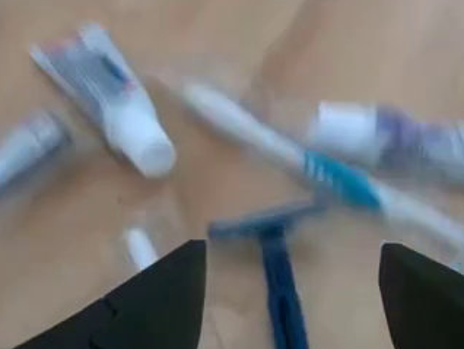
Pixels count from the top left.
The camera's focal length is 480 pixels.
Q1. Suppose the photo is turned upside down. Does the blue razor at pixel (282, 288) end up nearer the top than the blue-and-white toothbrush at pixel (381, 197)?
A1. yes

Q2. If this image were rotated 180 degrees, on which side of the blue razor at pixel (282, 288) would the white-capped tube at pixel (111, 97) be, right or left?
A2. right

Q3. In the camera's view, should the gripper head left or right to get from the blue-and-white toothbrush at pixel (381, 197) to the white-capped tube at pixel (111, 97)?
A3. left

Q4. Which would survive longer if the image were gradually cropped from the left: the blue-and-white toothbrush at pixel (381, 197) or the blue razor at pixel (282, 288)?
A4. the blue-and-white toothbrush

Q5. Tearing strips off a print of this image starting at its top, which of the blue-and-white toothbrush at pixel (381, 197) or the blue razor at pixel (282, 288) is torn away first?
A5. the blue-and-white toothbrush

